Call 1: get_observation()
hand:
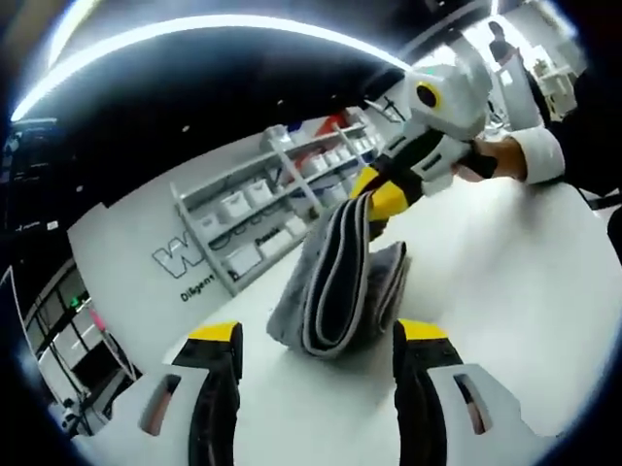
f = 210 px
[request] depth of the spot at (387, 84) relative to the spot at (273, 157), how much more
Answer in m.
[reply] 1.86 meters
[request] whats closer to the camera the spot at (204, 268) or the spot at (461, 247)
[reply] the spot at (461, 247)
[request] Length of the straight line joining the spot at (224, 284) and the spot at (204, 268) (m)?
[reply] 0.34 meters
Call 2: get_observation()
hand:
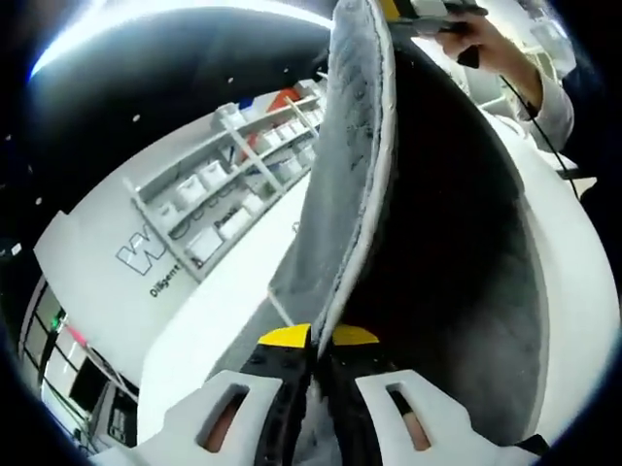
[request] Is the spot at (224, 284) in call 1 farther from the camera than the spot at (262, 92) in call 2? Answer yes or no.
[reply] no
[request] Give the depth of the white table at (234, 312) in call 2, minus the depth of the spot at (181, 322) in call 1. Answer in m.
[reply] -1.63 meters
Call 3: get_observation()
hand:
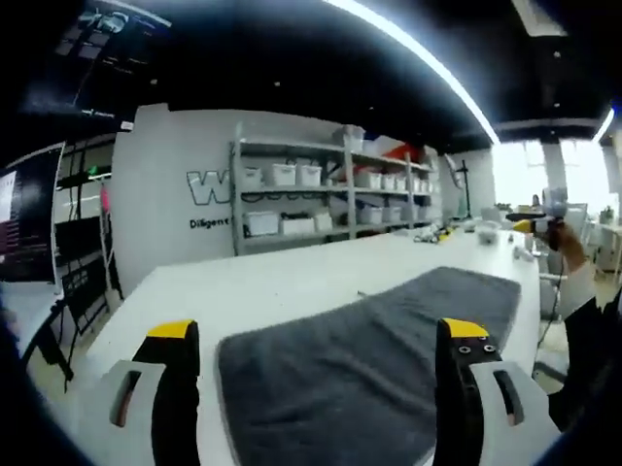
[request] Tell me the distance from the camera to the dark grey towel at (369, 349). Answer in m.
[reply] 0.27 meters
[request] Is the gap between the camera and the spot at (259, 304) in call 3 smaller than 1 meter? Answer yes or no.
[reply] yes
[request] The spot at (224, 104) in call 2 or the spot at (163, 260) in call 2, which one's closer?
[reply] the spot at (163, 260) in call 2
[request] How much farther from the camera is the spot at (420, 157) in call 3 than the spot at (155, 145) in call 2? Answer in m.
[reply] 2.12 meters
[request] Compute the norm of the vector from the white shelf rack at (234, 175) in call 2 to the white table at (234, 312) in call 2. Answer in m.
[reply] 2.26 meters
